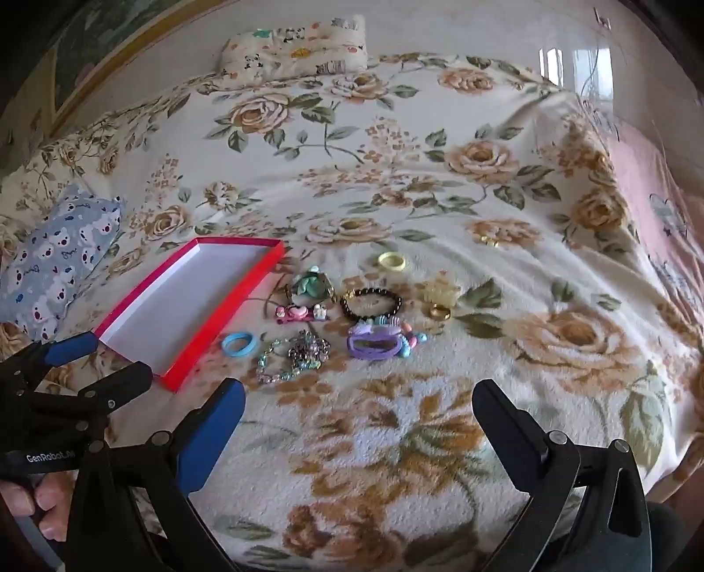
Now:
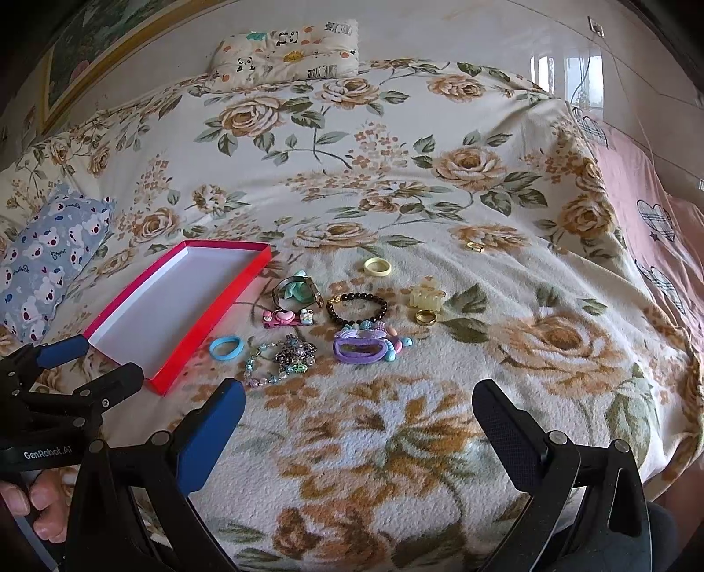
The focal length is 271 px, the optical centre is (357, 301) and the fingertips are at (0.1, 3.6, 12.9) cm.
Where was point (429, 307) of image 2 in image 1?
[443, 301]
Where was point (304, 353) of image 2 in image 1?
[317, 349]
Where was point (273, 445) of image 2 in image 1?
[285, 443]
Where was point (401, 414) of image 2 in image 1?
[415, 411]
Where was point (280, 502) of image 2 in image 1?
[291, 500]
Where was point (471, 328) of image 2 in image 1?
[486, 324]
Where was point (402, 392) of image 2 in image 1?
[417, 389]
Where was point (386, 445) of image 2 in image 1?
[399, 442]
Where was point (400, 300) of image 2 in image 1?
[414, 295]
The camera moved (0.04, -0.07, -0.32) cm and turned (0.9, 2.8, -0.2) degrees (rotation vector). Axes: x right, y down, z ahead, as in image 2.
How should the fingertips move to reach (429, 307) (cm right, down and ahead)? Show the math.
In image 1: (443, 301)
Lens distortion: small
With the camera's turn undone = (443, 301) rotated by (-0.9, -2.8, 0.2) degrees = (429, 306)
Shift in y = 306 - 307 = -1 px, too small to triangulate
Depth by eye ≈ 28.3 cm
Right of the camera ≈ 7.7 cm
Down from the camera ≈ 0.6 cm
Offset = (right, down, depth) - fingertips = (7.7, 0.6, 28.3) - (0.1, 3.6, 12.9) = (7.6, -3.0, 15.4) cm
Would the fingertips close on that exact spot? no
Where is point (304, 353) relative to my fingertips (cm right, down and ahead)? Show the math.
In image 1: (317, 349)
Lens distortion: small
With the camera's turn undone = (317, 349) rotated by (-0.9, -2.8, 0.2) degrees = (303, 354)
Shift in x = 303 - 304 = -1 px, too small to triangulate
Depth by eye ≈ 24.1 cm
Right of the camera ≈ -4.8 cm
Down from the camera ≈ 4.8 cm
Offset = (right, down, depth) - fingertips = (-4.8, 4.8, 24.1) - (0.1, 3.6, 12.9) = (-4.9, 1.2, 11.2) cm
Would the fingertips close on that exact spot? no
